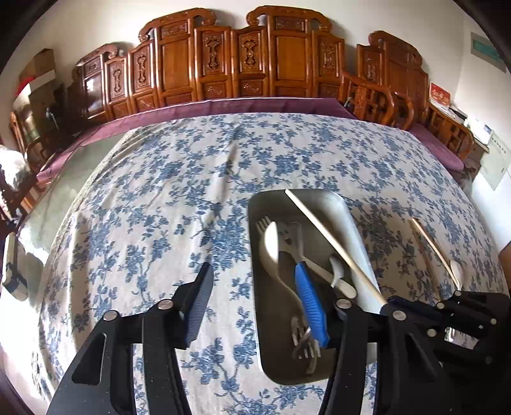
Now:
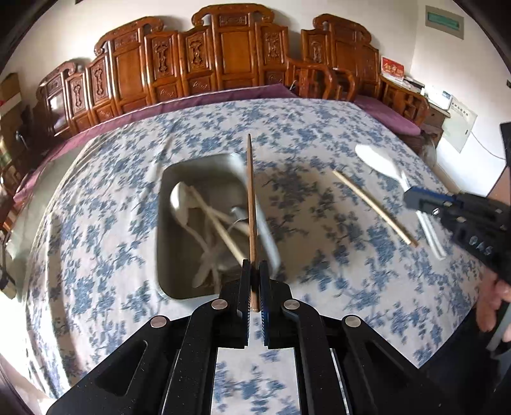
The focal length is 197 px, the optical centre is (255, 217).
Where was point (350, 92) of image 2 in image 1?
[409, 119]
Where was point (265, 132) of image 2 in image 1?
[343, 160]
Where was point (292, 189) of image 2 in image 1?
[380, 238]
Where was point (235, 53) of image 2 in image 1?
[290, 60]
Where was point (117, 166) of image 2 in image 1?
[166, 170]
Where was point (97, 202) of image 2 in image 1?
[140, 214]
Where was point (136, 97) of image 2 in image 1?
[181, 91]
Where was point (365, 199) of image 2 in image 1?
[437, 253]
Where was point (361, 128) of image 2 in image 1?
[425, 166]
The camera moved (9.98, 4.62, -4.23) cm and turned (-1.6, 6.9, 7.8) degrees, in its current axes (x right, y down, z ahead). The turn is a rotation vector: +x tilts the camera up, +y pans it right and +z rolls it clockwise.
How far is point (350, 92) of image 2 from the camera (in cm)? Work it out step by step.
In image 1: (409, 119)
Lens distortion: too large to triangulate
Depth by eye ~ 69.3 cm
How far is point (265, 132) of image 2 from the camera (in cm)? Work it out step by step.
In image 1: (343, 160)
Lens distortion: too large to triangulate
Depth by eye ~ 44.2 cm
